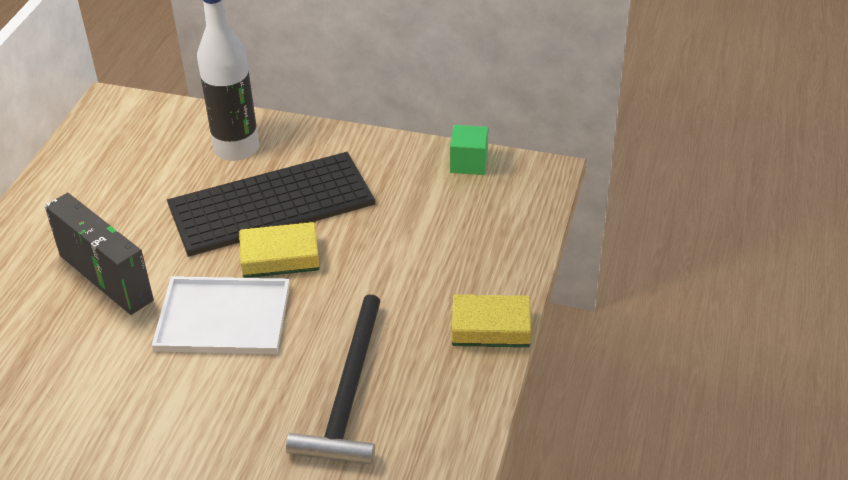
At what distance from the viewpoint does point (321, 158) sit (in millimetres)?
1959

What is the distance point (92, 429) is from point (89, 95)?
2.465 feet

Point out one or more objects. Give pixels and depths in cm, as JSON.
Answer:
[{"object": "box", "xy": [100, 253], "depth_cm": 168.5}, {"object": "hammer", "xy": [343, 401], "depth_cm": 157.6}]

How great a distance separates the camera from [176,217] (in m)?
1.861

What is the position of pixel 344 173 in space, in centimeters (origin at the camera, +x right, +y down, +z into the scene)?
(-12.7, -10.6, 192.6)

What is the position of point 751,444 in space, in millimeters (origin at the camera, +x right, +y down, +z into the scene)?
(660, 412, 2434)

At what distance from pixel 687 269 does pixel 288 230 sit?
50.66 inches

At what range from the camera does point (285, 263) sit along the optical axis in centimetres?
177.0

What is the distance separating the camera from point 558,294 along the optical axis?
270.5 cm

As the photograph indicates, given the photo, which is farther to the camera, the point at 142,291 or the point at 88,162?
the point at 88,162

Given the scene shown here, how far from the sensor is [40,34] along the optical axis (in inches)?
76.89

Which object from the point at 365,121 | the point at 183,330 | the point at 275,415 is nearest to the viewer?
the point at 275,415

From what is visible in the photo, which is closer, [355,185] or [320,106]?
[355,185]

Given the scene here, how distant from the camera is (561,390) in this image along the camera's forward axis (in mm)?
2545

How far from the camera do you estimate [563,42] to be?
2.254 meters

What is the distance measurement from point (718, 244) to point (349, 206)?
1278 millimetres

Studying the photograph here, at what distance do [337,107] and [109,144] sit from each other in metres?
0.612

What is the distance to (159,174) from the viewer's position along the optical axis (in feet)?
6.427
